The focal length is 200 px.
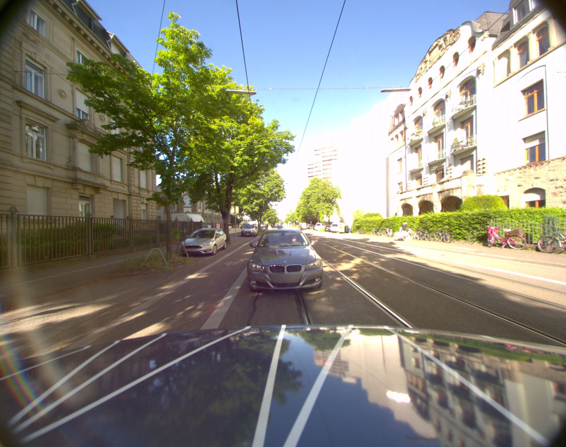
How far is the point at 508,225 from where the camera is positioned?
1075 centimetres

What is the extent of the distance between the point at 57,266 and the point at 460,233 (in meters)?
20.4

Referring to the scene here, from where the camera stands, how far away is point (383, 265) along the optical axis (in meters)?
7.71

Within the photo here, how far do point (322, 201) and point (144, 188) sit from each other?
34.1m

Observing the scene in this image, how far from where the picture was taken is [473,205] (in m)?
12.8

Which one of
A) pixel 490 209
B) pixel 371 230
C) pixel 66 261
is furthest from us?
pixel 371 230

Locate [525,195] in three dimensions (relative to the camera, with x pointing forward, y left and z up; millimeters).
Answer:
(14196, -17225, 2139)

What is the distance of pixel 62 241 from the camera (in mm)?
9193

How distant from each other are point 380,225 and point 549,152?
12442mm

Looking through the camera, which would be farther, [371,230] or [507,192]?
[371,230]

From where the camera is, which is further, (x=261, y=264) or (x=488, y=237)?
(x=488, y=237)

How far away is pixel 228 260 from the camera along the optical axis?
10.2 m

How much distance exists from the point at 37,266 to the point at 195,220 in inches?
674

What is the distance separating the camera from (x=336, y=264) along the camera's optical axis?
810 centimetres

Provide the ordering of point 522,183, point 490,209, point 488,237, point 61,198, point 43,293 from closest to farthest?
point 43,293 → point 488,237 → point 490,209 → point 61,198 → point 522,183

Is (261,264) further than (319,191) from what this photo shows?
No

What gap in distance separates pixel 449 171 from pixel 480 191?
4434 millimetres

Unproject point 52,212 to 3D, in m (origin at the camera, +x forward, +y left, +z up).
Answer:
(12.77, 14.86, 0.86)

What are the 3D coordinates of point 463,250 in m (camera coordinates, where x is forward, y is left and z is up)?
(10.66, -9.61, -1.35)

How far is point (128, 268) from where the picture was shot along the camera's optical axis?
23.9 ft

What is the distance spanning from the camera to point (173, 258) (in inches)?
357

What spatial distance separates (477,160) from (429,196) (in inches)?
177

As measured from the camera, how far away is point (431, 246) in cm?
1313
